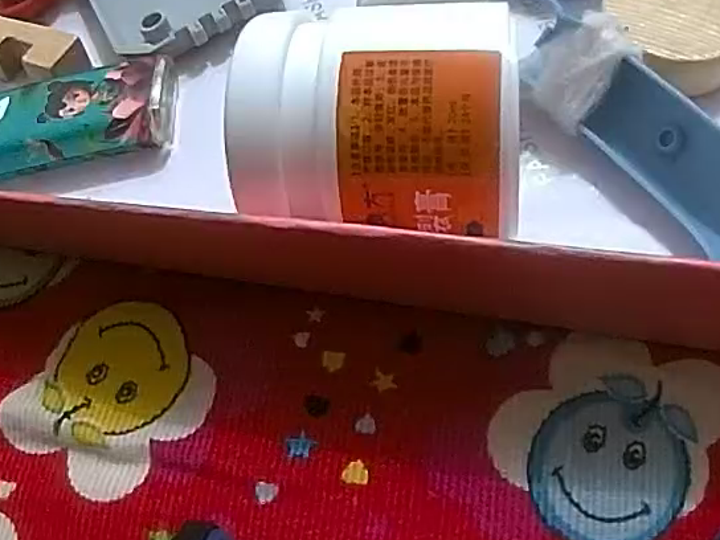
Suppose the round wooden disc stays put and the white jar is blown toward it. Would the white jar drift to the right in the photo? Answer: yes
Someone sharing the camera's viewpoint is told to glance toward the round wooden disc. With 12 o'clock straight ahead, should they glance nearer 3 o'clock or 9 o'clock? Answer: 3 o'clock
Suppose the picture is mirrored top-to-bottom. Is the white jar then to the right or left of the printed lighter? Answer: right
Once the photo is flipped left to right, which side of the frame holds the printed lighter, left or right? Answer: right
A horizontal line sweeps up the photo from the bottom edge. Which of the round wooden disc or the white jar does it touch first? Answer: the white jar
